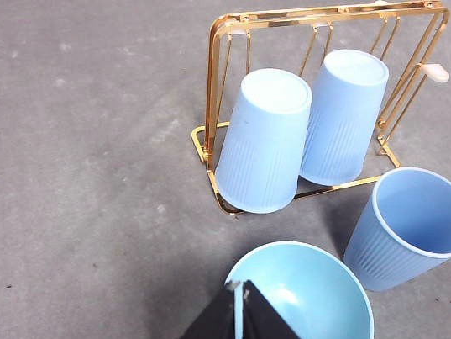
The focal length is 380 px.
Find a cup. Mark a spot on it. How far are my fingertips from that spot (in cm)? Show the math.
Where the fingertips would meet: pixel (241, 294), depth ~ 12.3 cm
Cup: pixel (384, 256), depth ~ 31.4 cm
Forward = object depth - fingertip depth = 31.4 - 12.3 = 19.1 cm
Right of the fingertips ~ 11.8 cm
Down from the fingertips ~ 1.5 cm
Total distance = sqrt(forward**2 + right**2 + down**2) = sqrt(19.1**2 + 11.8**2 + 1.5**2) = 22.5 cm
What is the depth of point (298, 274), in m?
0.346
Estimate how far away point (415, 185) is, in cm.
33.4
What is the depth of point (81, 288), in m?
0.346
